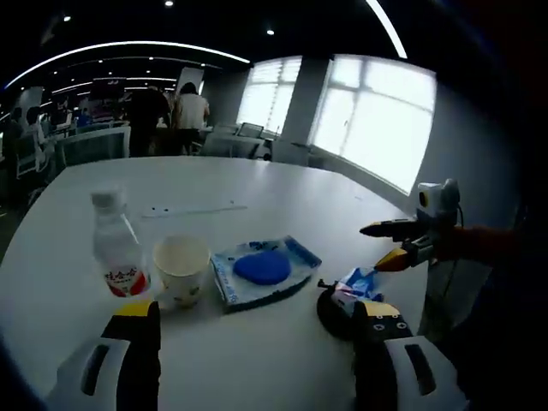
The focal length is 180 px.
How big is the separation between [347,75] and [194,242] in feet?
10.870

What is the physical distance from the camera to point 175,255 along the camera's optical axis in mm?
210

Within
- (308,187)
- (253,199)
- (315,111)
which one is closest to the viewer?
(253,199)

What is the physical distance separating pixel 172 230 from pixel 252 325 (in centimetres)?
25.6

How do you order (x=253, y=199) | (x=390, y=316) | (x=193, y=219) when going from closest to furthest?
(x=390, y=316)
(x=193, y=219)
(x=253, y=199)

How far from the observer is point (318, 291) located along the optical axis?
312mm

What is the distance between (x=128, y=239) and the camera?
0.421ft

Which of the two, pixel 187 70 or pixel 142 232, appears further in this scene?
pixel 187 70

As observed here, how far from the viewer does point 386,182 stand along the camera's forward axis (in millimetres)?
1918

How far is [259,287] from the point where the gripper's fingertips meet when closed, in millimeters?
172

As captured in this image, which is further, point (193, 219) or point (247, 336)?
point (193, 219)

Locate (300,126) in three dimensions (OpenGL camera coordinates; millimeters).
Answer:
(665, 1665, -2972)

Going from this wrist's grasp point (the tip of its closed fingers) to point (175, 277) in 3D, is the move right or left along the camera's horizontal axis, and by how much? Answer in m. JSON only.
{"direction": "left", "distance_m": 0.098}

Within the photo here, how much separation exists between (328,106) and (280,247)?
10.071 feet

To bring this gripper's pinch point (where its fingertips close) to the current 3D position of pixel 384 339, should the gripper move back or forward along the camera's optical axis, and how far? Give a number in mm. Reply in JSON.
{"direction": "back", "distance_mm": 71}

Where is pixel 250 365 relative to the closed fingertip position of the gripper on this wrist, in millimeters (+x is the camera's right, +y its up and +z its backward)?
(-15, -134, -49)

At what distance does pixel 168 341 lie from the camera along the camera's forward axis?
0.169 m

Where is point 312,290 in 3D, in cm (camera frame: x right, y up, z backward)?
(8.8, -13.5, -31.1)

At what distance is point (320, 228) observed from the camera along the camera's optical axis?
1.744 ft

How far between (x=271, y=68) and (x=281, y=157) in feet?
11.887

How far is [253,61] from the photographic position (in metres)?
3.646

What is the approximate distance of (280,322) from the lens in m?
0.242

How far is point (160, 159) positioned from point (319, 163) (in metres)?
2.505

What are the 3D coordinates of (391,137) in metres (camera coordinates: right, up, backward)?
(1.663, 1.051, -1.774)

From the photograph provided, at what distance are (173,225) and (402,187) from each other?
7.919 feet

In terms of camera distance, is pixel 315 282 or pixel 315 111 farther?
pixel 315 111

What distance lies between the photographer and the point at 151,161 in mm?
716
